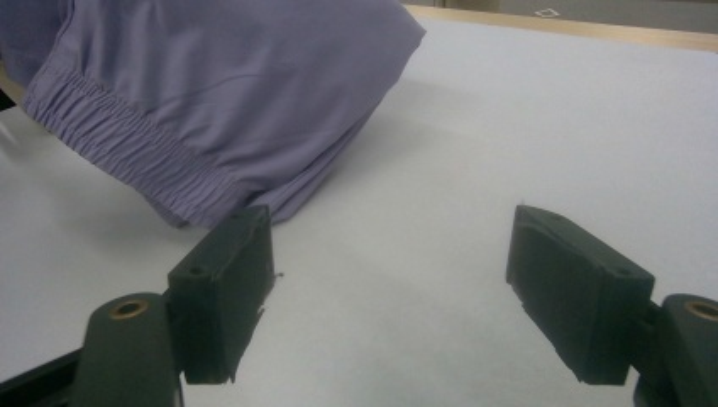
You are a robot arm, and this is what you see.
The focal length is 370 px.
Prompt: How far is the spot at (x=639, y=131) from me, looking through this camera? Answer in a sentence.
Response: The camera is 25.3 cm from the spot at (x=639, y=131).

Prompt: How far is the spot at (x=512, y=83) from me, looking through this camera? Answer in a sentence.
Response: The camera is 32.0 cm from the spot at (x=512, y=83).

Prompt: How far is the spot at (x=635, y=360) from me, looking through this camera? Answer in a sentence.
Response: The camera is 6.3 cm from the spot at (x=635, y=360).

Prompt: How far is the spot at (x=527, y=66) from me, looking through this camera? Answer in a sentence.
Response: The camera is 33.8 cm from the spot at (x=527, y=66).

